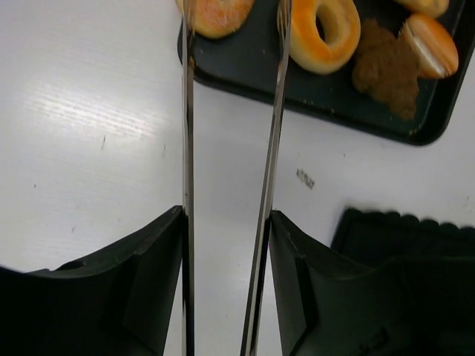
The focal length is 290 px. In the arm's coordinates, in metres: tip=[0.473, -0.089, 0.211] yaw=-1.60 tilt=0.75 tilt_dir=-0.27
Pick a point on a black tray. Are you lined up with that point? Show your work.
Black tray: pixel (245, 70)
Where the gripper would land if it went straight down: (196, 169)
Gap right in the picture ≈ 0.055 m
Gap up in the picture ≈ 0.110 m
Picture right, in the arm's axes = (cos(yaw), sin(yaw)) = (cos(-1.60), sin(-1.60)) = (-0.029, -1.000)
Picture up, in the arm's axes = (-sin(yaw), cos(yaw)) = (1.000, -0.029)
Move = gap right · picture right + gap up · picture up = 0.055 · (-0.029, -1.000) + 0.110 · (1.000, -0.029) = (0.108, -0.058) m
New position = tip + move = (0.473, -0.089) + (0.108, -0.058) = (0.581, -0.147) m
Length of the move = √(0.108² + (-0.058)²) = 0.123 m
Lined up (within 0.02 m)? 0.123 ≥ 0.02, so no
